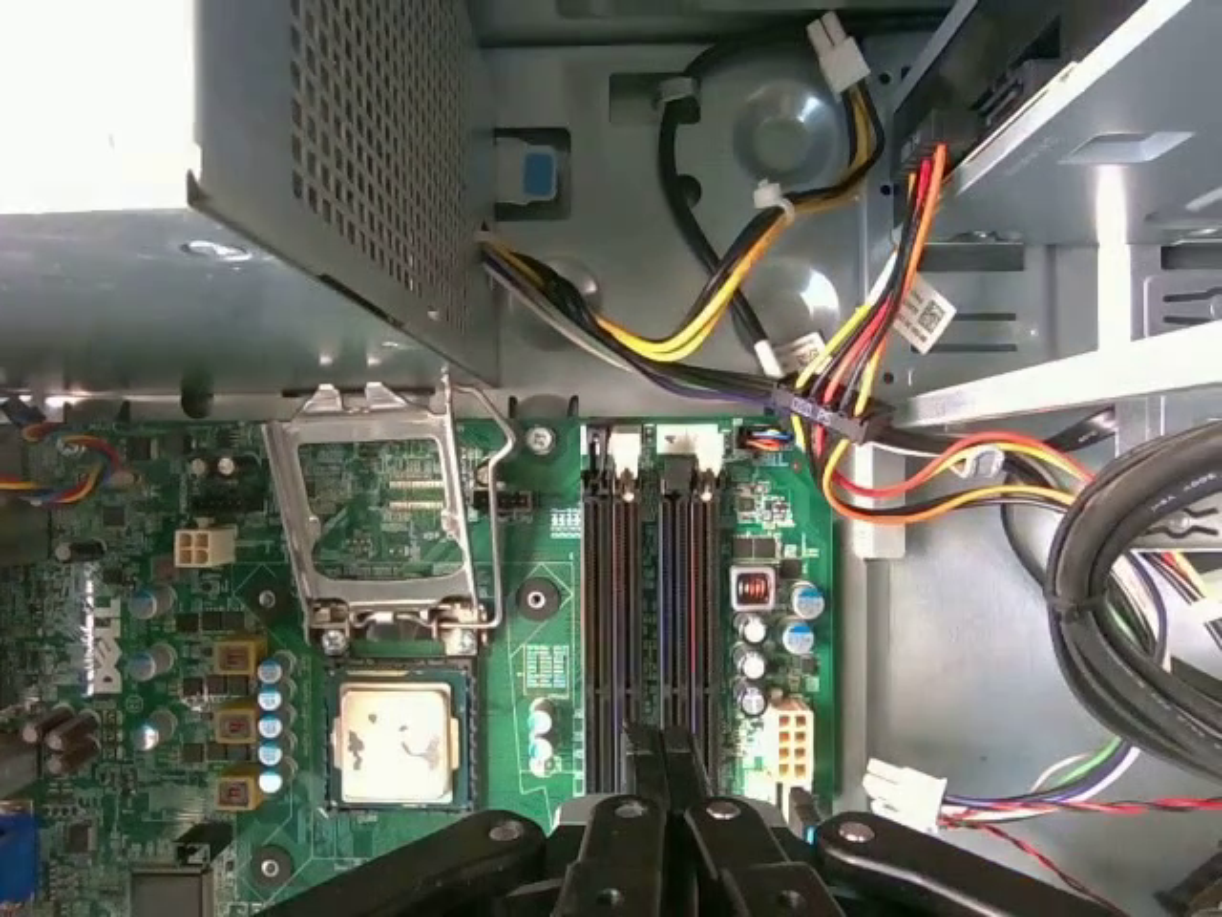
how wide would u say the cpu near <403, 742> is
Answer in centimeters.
3.4 cm.

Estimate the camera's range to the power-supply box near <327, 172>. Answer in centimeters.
9.5 cm.

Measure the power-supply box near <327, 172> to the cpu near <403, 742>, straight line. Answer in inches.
6.0 in.

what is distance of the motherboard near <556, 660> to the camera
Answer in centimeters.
20.6 cm.

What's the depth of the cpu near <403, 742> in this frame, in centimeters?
20.0 cm.

